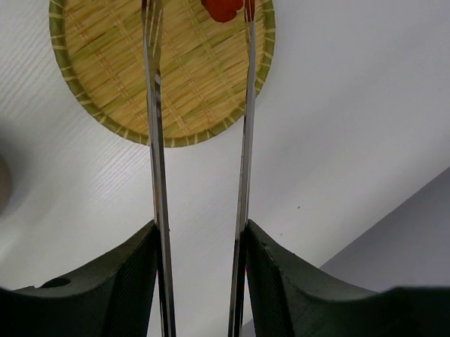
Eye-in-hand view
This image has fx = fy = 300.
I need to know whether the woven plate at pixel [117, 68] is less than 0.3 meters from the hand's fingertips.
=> yes
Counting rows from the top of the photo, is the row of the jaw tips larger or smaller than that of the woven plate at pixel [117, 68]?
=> larger
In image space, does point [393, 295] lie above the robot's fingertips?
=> no
